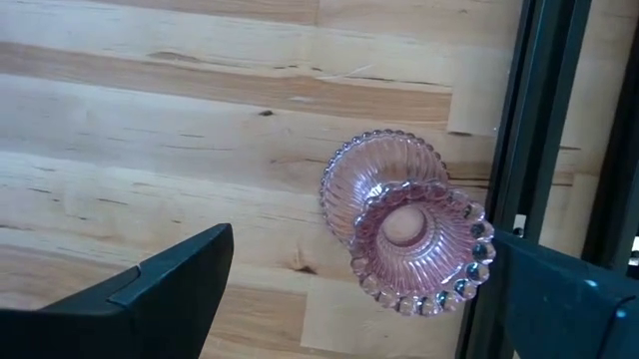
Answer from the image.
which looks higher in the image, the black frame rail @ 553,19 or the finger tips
the black frame rail @ 553,19
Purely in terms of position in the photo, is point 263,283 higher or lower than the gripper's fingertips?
lower
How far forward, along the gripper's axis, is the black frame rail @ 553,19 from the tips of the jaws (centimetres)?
6.0cm
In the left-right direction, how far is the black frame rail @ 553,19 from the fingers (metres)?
right: 0.089m
